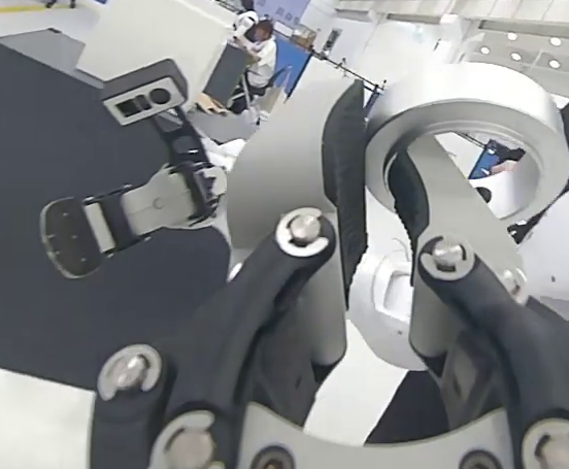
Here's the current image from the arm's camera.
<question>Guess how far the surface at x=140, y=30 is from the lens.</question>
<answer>I'd say 110.8 centimetres.</answer>
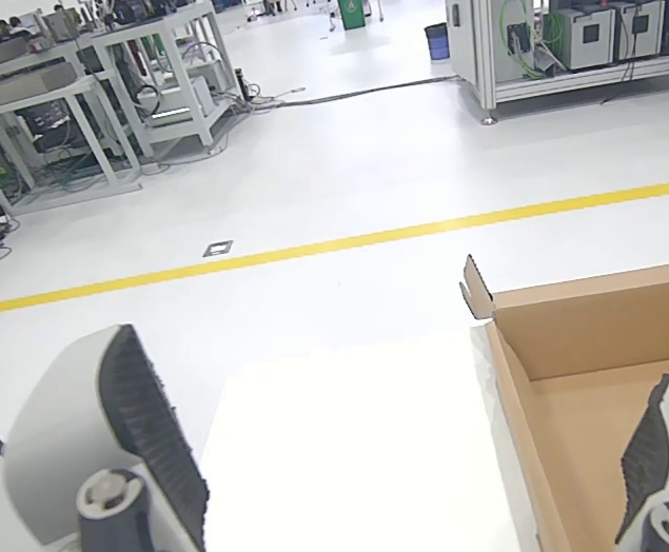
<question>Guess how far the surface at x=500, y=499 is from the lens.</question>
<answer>I'd say 31.4 centimetres.</answer>
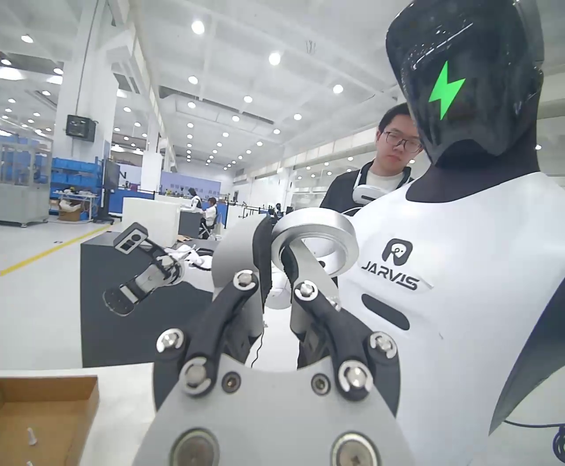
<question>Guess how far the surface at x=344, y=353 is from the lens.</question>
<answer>I'd say 6.4 centimetres.</answer>
